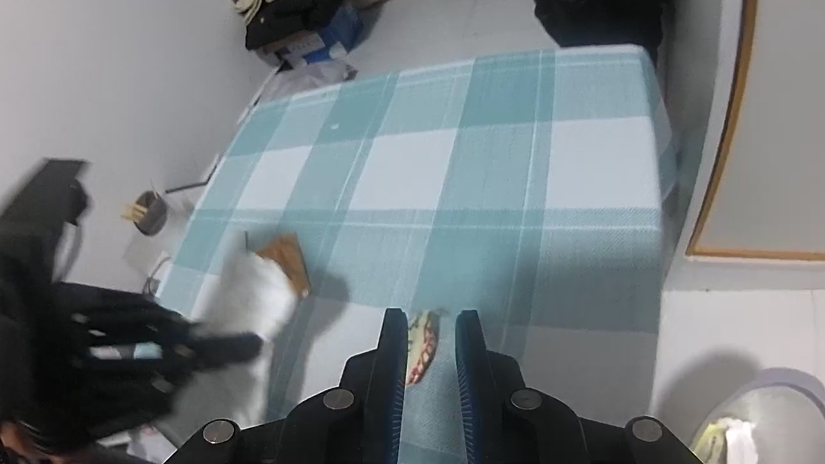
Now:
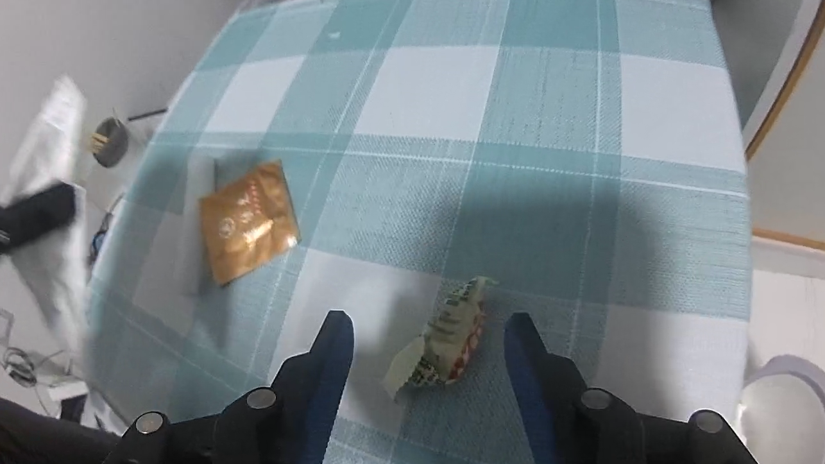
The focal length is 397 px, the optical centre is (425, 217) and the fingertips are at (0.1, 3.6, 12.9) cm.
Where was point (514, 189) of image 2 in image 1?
[462, 245]
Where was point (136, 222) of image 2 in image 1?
[182, 284]
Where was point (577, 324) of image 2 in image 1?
[506, 343]
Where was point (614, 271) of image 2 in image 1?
[536, 301]
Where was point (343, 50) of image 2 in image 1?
[341, 140]
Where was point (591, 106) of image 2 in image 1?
[525, 171]
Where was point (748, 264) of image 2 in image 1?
[660, 285]
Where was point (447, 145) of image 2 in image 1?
[414, 213]
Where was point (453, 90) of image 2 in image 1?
[421, 169]
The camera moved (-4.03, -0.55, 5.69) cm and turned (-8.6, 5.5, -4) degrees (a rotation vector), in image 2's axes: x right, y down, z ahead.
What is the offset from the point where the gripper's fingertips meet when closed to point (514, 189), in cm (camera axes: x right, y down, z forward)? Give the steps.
Match in image 1: (462, 245)
Lens distortion: small
With the camera's turn undone = (462, 245) rotated by (8.6, -5.5, 4) degrees = (424, 186)
Shift in x = 424 - 514 = -90 px
Pixels from centre = 424 - 425 = -1 px
Depth = (focal length * move right - pixels from centre * move ahead) / shift = (397 * (-4.03) - (-1) * 5.69) / (-90) = (-1599.91 - (-5.69)) / (-90) = -1594.22 / (-90) = 17.7 cm
Right of the camera = (x - centre x) * depth / focal length = (514 - 425) * 17.7 / 397 = 4.0 cm
Down from the camera = (y - centre y) * depth / focal length = (189 - 217) * 17.7 / 397 = -1.2 cm
Offset = (right, down, depth) - fingertips = (4.0, -1.2, 17.7) - (0.1, 3.6, 12.9) = (3.9, -4.8, 4.8) cm
Between the fingers? no
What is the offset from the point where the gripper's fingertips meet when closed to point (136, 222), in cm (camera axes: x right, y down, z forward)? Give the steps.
Match in image 1: (182, 284)
Lens distortion: too large to triangulate
Estimated depth: about 25.3 cm
Right of the camera: about -22.9 cm
Down from the camera: about 0.4 cm
Offset = (right, down, depth) - fingertips = (-22.9, 0.4, 25.3) - (0.1, 3.6, 12.9) = (-23.0, -3.2, 12.4) cm
Between the fingers? no
